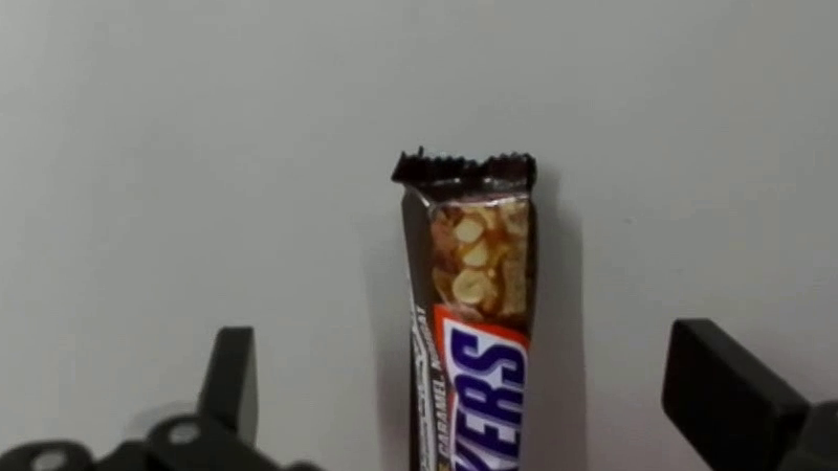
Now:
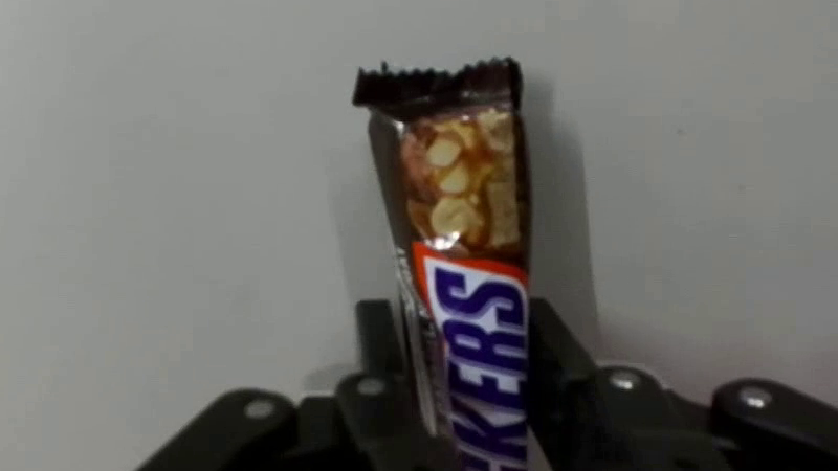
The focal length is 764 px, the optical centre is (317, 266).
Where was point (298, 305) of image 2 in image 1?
[315, 358]
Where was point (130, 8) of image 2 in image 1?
[176, 82]
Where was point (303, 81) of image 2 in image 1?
[331, 155]
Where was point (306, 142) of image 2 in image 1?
[331, 211]
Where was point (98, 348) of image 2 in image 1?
[126, 390]
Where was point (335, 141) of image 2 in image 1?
[367, 208]
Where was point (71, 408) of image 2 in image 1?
[96, 445]
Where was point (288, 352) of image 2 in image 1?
[303, 401]
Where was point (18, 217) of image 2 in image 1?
[58, 265]
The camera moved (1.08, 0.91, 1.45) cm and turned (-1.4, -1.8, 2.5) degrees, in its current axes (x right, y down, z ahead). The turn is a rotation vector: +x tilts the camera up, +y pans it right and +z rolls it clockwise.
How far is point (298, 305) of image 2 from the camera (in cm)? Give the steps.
In image 1: (315, 358)
Lens distortion: small
With the camera's turn undone = (315, 358) rotated by (1.4, 1.8, -2.5) degrees = (343, 339)
Shift in x = 343 - 298 = 45 px
Pixels from centre = 343 - 317 = 26 px
Depth = (focal length * move right - pixels from centre * move ahead) / shift = (764 * 1.08 - 26 * 1.45) / 45 = (825.12 - 37.7) / 45 = 787.42 / 45 = 17.5 cm
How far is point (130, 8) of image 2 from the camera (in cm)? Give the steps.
In image 1: (176, 82)
Lens distortion: small
With the camera's turn undone = (176, 82) rotated by (1.4, 1.8, -2.5) degrees = (192, 69)
Shift in x = 192 - 130 = 62 px
Pixels from centre = 192 - 317 = -125 px
Depth = (focal length * move right - pixels from centre * move ahead) / shift = (764 * 1.08 - (-125) * 1.45) / 62 = (825.12 - (-181.25)) / 62 = 1006.37 / 62 = 16.2 cm
